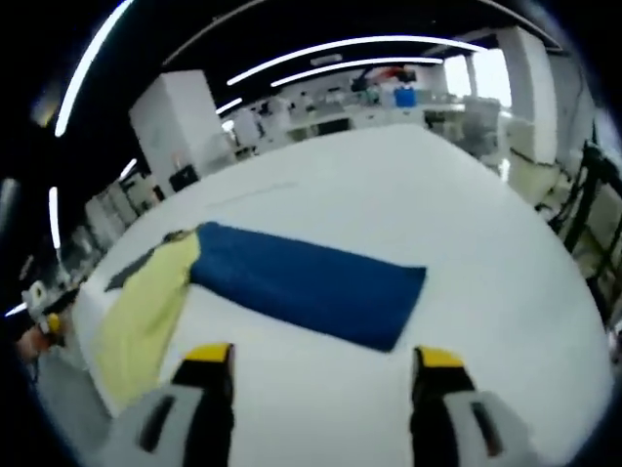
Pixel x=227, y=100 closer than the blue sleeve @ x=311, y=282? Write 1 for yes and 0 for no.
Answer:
0
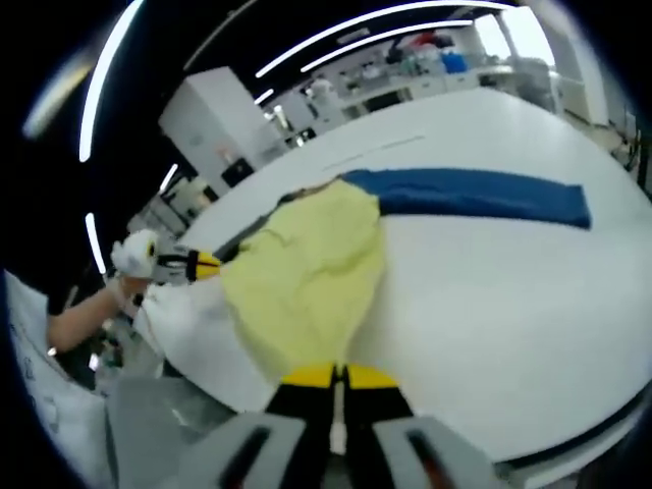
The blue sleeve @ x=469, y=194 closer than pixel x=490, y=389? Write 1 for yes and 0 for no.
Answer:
0
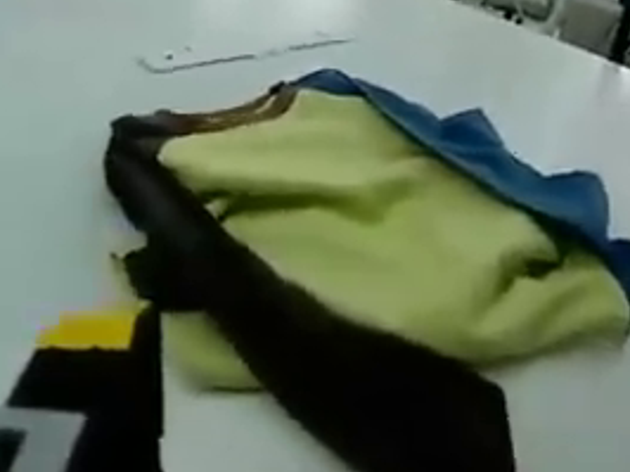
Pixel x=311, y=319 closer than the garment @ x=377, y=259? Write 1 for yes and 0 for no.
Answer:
1
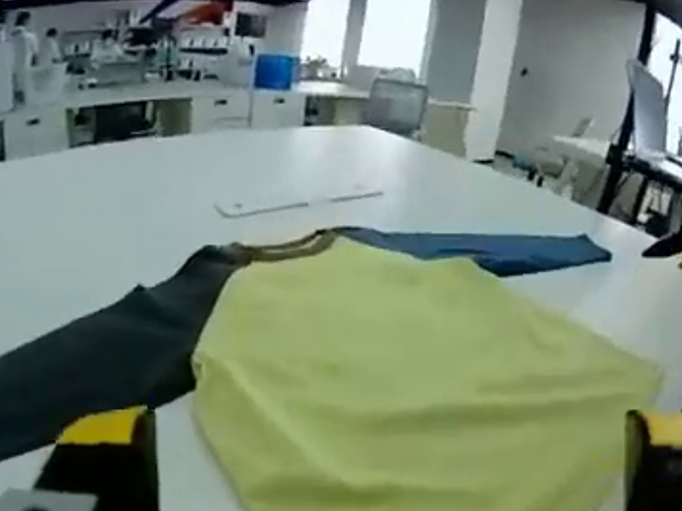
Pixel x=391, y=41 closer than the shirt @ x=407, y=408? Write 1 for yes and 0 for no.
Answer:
0
